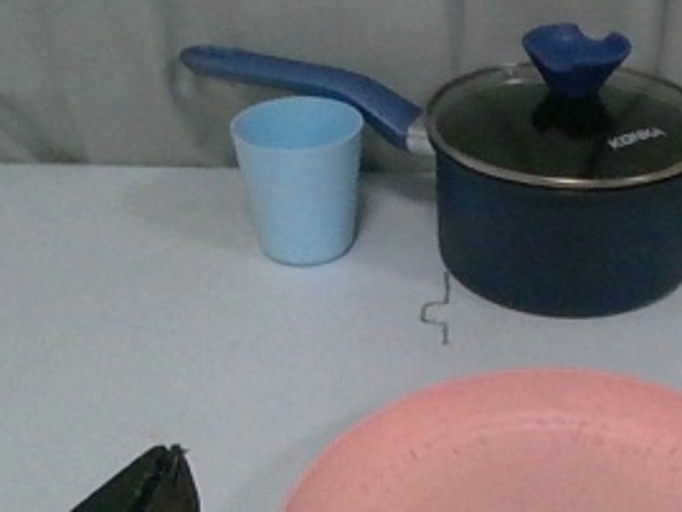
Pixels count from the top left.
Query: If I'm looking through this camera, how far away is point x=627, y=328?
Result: Estimated at 55.6 cm.
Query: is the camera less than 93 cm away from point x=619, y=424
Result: yes
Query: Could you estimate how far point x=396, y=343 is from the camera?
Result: Estimated at 56.0 cm.
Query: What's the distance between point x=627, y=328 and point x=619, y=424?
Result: Roughly 9.7 cm in a straight line.
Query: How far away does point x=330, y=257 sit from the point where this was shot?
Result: Maybe 63.2 cm.
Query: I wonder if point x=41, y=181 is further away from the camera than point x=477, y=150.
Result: yes
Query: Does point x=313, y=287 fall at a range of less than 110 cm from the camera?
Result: yes
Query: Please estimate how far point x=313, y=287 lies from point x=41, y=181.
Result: Close to 24.5 cm.
